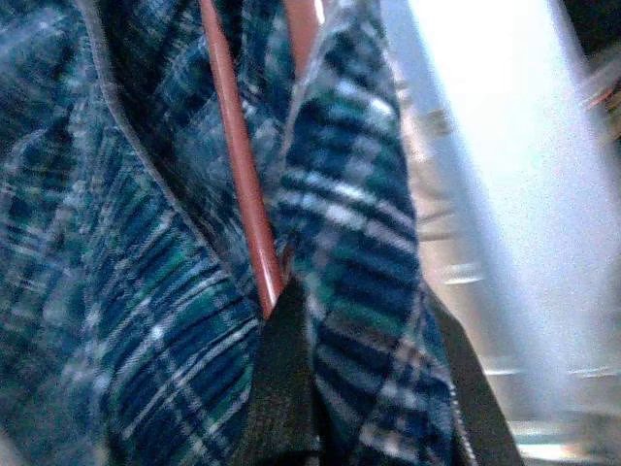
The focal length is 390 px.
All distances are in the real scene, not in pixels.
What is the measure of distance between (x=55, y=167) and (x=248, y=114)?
0.077 metres

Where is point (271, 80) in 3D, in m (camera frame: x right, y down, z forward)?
(-0.010, -0.037, 0.098)

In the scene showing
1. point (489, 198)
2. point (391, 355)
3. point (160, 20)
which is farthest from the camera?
point (489, 198)

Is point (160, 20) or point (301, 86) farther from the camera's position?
point (160, 20)

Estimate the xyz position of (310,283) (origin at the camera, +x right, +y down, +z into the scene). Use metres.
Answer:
(0.000, 0.008, 0.060)

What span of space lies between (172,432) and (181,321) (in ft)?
0.079

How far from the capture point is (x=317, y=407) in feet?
0.189

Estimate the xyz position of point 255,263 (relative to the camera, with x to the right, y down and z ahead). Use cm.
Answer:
(-1.2, 0.8, 8.6)

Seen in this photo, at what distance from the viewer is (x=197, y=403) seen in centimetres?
8.7

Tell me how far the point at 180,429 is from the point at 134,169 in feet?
0.234

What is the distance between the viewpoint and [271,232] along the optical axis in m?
0.090

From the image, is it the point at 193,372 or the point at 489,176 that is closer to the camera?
the point at 193,372

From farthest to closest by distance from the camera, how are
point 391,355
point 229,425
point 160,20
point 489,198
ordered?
point 489,198, point 160,20, point 229,425, point 391,355

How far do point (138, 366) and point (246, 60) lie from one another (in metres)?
0.082

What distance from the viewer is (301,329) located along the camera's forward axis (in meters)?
0.066

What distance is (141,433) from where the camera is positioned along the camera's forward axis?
0.092 metres

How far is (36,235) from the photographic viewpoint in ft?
0.449

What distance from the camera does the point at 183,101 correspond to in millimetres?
121

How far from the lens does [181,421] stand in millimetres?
87

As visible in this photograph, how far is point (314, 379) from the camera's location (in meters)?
0.059

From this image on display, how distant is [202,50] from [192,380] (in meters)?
0.094

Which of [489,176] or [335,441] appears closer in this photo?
[335,441]

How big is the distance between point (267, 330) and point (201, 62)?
0.088 m
